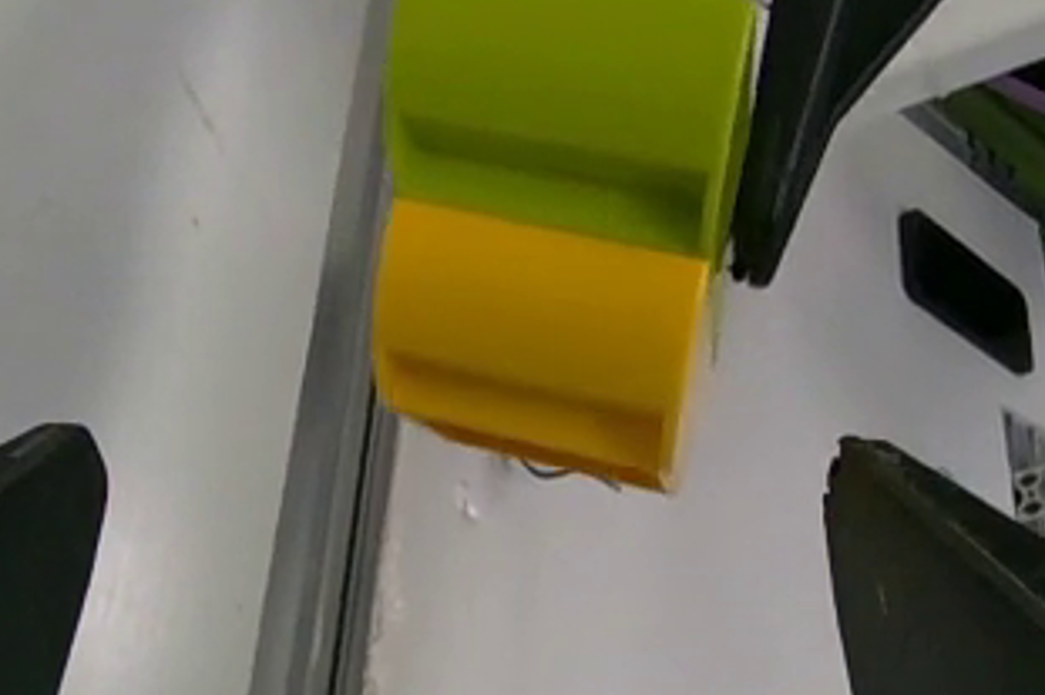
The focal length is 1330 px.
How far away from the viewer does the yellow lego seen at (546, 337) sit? The yellow lego seen at (546, 337) is at a depth of 12.5 cm.
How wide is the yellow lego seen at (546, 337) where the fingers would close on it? The span of the yellow lego seen at (546, 337) from edge to edge is 3.0 cm.
